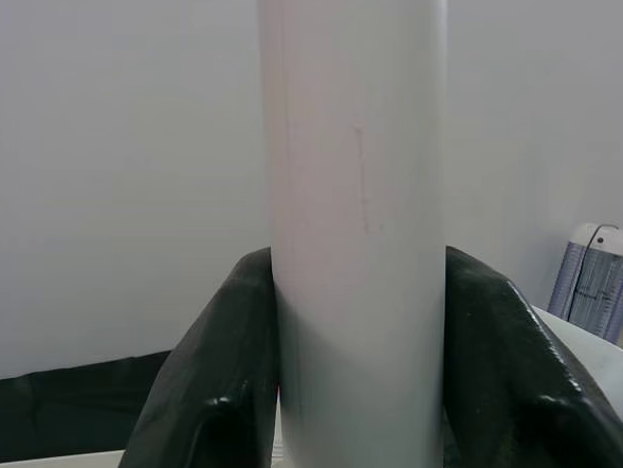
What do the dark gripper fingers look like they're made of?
They look like a shiny black rubber or plastic.
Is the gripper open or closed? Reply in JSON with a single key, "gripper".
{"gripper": "open"}
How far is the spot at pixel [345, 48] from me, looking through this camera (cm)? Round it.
7cm
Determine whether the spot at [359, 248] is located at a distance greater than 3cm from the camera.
yep
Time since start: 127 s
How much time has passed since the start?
127 seconds
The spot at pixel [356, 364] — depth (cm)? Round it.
7cm
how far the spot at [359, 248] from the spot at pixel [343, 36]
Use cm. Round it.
3cm
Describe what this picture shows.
A smooth, pale cylindrical object stands upright between two black gripper fingers, in front of a plain light grey wall with a whitish slatted device off to the right.
